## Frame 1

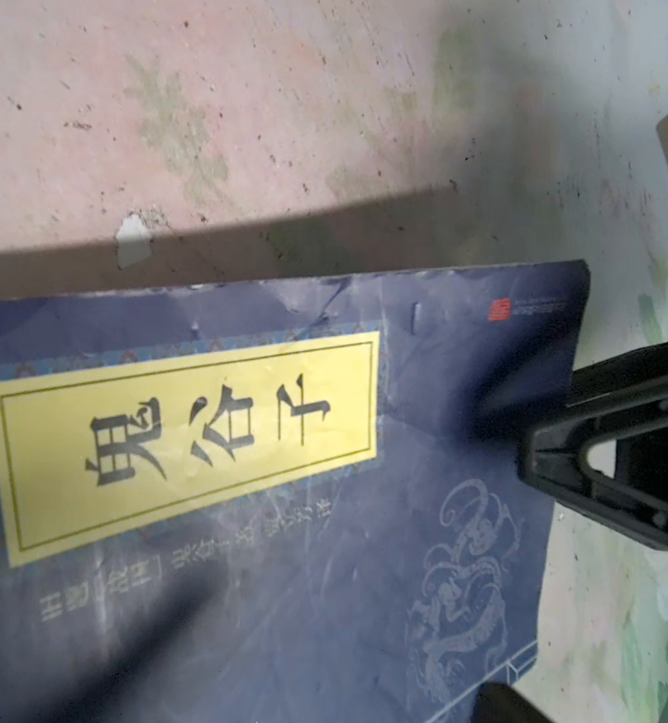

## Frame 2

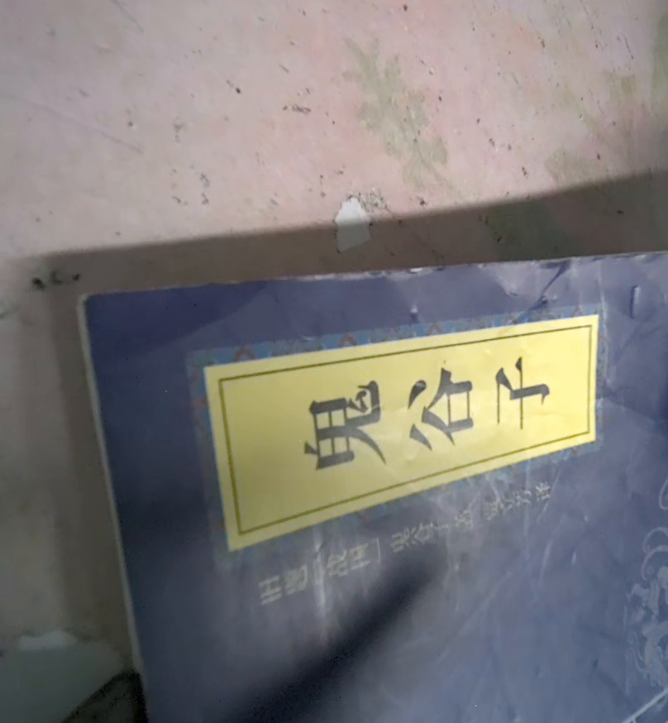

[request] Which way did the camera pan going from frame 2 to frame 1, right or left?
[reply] right
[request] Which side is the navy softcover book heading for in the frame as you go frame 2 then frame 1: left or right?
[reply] left
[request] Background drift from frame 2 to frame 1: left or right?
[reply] left
